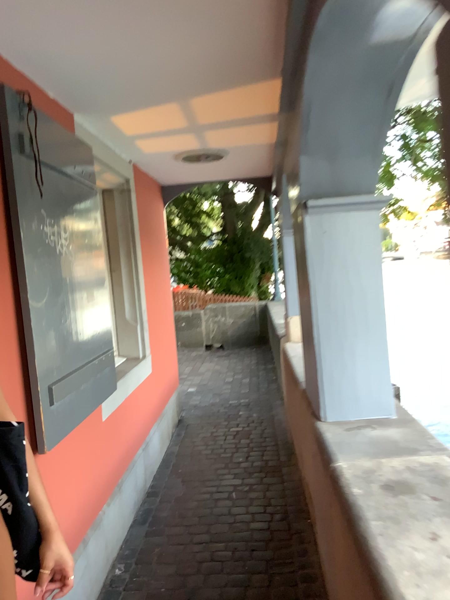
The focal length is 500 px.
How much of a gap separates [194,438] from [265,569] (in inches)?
69.8

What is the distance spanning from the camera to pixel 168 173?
4.26 m

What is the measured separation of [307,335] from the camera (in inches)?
95.9

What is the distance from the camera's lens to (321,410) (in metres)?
2.19

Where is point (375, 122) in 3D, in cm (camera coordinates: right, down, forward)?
(53, -60, 175)

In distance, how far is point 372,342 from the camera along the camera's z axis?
2.07 meters

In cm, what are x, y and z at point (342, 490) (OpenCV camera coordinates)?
(35, 59, 149)

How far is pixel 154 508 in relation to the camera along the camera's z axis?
287cm

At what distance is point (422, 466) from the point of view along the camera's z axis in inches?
62.3

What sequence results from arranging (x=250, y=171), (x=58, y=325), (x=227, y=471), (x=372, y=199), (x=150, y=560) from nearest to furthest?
(x=58, y=325)
(x=372, y=199)
(x=150, y=560)
(x=227, y=471)
(x=250, y=171)

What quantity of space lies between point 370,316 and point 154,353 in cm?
216

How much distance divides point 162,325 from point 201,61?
2.60m

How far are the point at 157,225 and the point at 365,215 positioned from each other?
243cm

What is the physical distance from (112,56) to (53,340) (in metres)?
1.06

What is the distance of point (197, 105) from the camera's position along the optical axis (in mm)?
2463

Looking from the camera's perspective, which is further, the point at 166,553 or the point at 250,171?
the point at 250,171

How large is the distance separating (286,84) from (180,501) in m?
2.34

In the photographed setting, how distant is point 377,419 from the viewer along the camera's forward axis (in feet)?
6.63

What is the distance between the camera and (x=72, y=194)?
6.91ft

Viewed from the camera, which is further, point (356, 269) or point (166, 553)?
point (166, 553)

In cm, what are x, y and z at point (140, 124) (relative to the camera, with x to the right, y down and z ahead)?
(-45, -92, 271)

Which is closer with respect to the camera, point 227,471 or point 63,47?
point 63,47

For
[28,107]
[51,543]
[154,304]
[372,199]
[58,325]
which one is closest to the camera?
[51,543]
